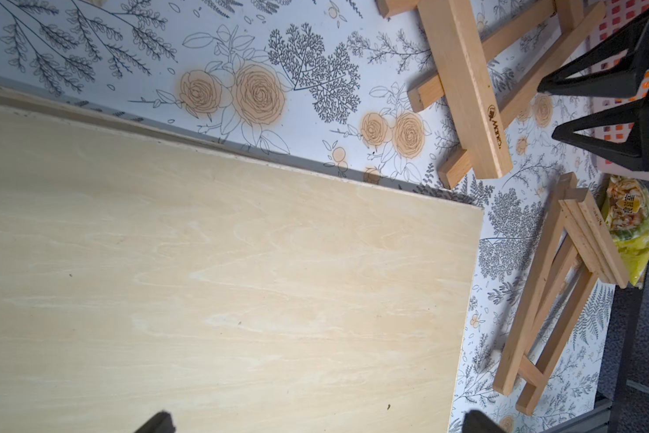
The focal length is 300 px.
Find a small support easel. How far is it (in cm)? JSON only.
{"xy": [574, 215], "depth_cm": 37.0}
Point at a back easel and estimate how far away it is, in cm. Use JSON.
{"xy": [463, 55], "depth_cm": 24.3}
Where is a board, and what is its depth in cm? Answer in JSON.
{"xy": [118, 277], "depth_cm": 18.6}
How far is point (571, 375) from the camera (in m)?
0.492
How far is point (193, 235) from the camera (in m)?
0.201
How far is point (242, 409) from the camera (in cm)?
23.4
